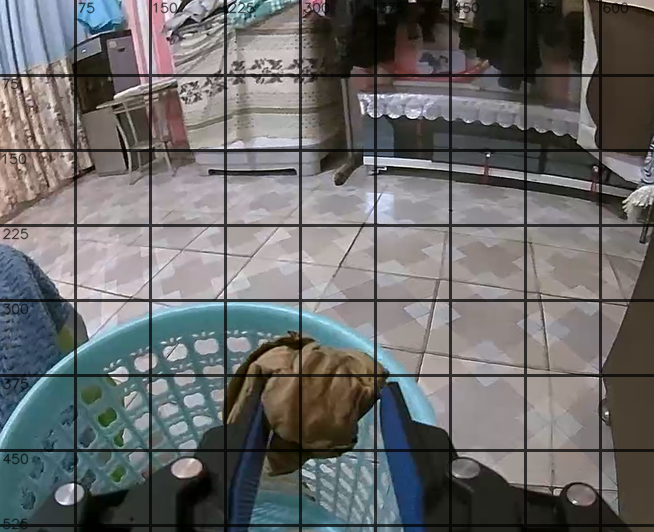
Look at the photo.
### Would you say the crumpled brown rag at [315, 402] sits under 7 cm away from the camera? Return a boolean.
False

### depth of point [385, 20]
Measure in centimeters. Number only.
153.2

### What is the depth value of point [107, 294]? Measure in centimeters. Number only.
122.0

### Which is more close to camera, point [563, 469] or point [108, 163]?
point [563, 469]

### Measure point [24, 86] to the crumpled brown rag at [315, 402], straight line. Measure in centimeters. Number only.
304.8

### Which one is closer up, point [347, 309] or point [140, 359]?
point [140, 359]

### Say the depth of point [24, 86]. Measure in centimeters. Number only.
194.2

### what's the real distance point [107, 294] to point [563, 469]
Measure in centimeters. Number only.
139.0

